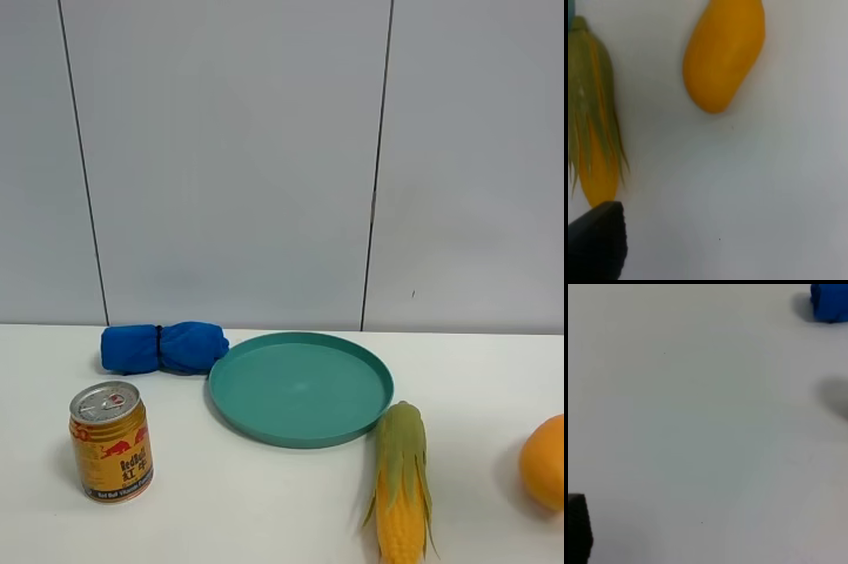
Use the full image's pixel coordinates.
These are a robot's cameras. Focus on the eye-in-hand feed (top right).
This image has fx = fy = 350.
<question>The gripper needs to line up with the mango located at (724,49); what side-to-side move does that take?</question>
<answer>0.03 meters left</answer>
<question>camera view, up or down, to get the fingers pointed at the mango located at (724,49)</question>
<answer>Up</answer>
<question>Distance from the jaw tips to the mango located at (724,49) along the approach axis?</question>
<answer>0.23 meters</answer>
